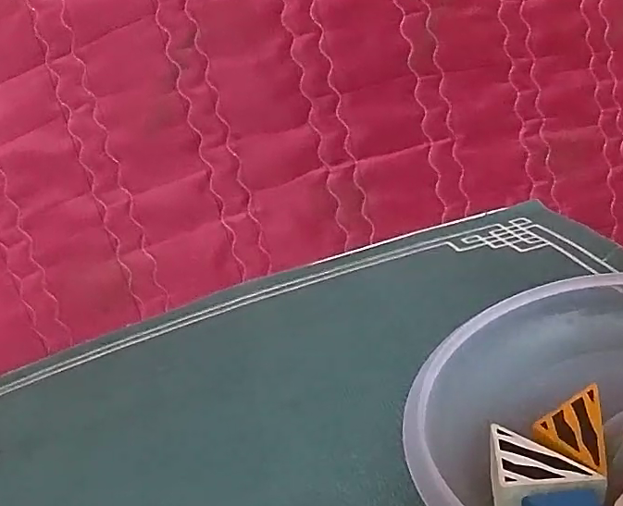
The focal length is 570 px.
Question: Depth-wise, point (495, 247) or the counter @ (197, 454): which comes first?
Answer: the counter @ (197, 454)

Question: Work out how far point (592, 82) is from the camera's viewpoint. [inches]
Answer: 20.5in

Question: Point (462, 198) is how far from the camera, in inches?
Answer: 21.0in

